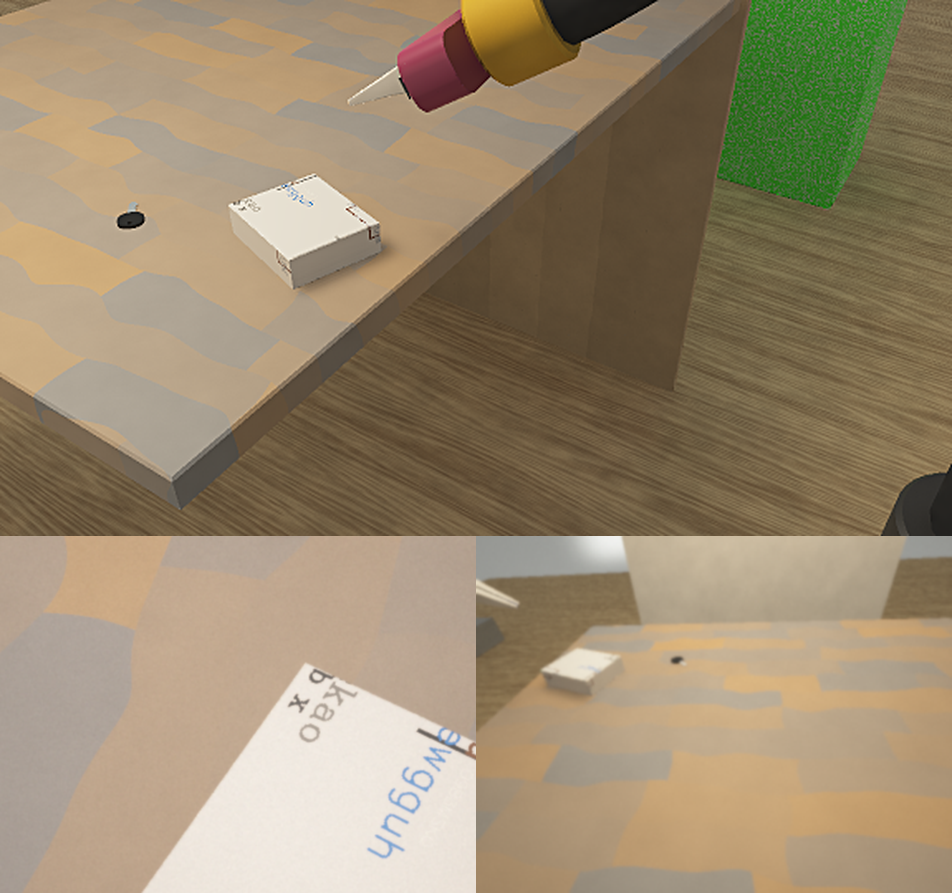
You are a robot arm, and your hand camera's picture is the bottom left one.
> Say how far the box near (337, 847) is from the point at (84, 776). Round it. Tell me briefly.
It's about 0.10 meters.
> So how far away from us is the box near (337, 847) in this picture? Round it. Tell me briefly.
I'd say 0.23 meters.
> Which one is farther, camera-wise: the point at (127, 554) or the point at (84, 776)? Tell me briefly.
The point at (127, 554) is more distant.
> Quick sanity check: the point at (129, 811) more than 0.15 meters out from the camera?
Yes
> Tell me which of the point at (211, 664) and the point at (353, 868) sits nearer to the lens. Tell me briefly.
the point at (353, 868)
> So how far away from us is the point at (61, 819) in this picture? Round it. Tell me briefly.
I'd estimate 0.28 meters.
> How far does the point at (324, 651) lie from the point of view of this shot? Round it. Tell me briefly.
Depth: 0.29 meters.
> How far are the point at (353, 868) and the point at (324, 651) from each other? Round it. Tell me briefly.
They're about 0.10 meters apart.
